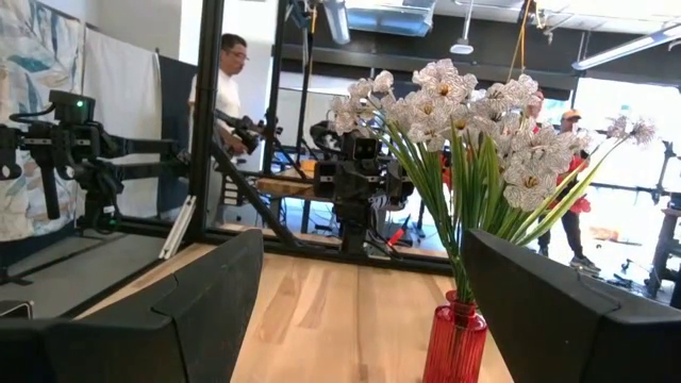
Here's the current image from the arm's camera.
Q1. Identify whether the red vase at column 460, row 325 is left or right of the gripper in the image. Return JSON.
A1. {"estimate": "right"}

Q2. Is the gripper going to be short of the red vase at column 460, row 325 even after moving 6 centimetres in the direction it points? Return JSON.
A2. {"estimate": true}

